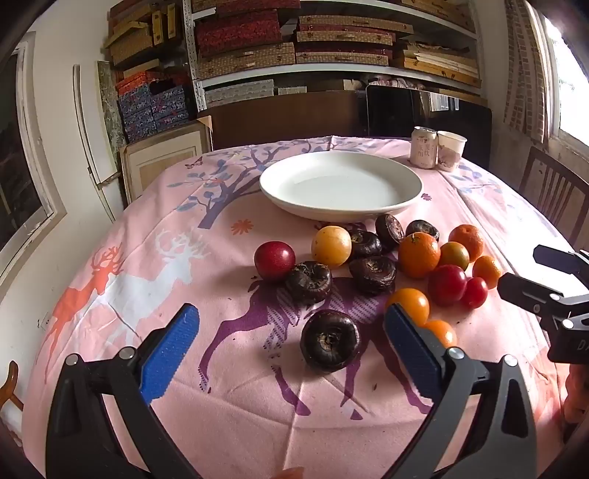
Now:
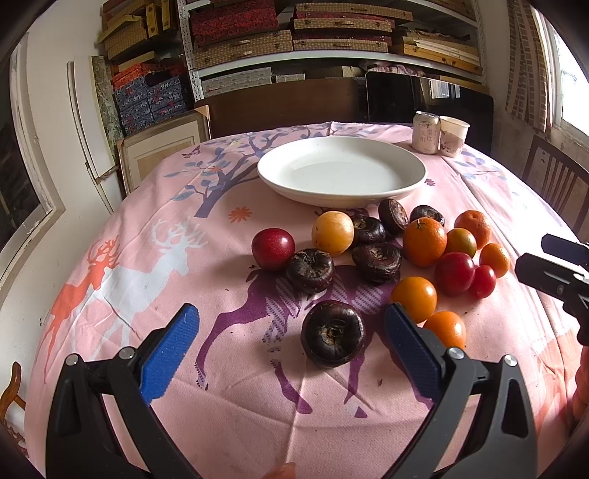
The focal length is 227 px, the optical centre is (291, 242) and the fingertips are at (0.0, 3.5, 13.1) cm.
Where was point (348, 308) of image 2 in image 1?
[345, 317]
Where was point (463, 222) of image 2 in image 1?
[457, 236]
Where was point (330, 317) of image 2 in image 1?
[328, 325]
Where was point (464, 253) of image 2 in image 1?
[456, 266]
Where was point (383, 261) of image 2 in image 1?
[379, 273]
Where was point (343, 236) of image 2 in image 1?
[341, 249]
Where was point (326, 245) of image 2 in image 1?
[325, 258]
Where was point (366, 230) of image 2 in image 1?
[363, 244]
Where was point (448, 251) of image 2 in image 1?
[441, 263]
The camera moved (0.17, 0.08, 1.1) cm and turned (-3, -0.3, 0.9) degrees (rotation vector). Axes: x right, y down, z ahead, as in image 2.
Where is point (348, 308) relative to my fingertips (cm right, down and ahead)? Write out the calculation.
In image 1: (345, 317)
Lens distortion: small
Without the rotation = (345, 317) rotated by (3, 0.3, -0.9) degrees = (346, 303)
Disparity in y = 303 − 308 = -5 px, too small to triangulate
Estimated depth ≈ 13.6 cm
Right of the camera ≈ 3.6 cm
Down from the camera ≈ 4.2 cm
From the fingertips = (right, down, depth) − fingertips = (3.6, 4.2, 13.6) − (0.0, 3.5, 13.1) = (3.6, 0.7, 0.5) cm
Between the fingers? maybe
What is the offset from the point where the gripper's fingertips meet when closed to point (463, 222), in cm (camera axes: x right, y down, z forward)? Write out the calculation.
In image 1: (457, 236)
Lens distortion: too large to triangulate
Estimated depth ≈ 18.7 cm
Right of the camera ≈ 18.1 cm
Down from the camera ≈ -2.1 cm
From the fingertips = (right, down, depth) − fingertips = (18.1, -2.1, 18.7) − (0.0, 3.5, 13.1) = (18.1, -5.6, 5.6) cm
Between the fingers? no
